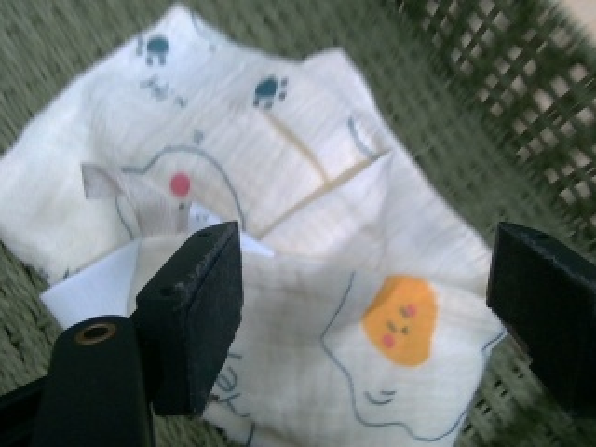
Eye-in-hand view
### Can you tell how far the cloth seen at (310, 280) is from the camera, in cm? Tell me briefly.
16.6 centimeters or so.

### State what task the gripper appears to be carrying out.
The gripper seems to be positioned to grasp or handle a piece of printed fabric.

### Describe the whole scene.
A crumpled white cloth printed with a smiling fried egg, dark paw prints and other line drawings lies on a green woven surface. Two black gripper fingers reach in from the left and right near the cloth. An open-weave, basket-like section is visible at the upper right.

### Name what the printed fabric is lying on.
A green woven surface

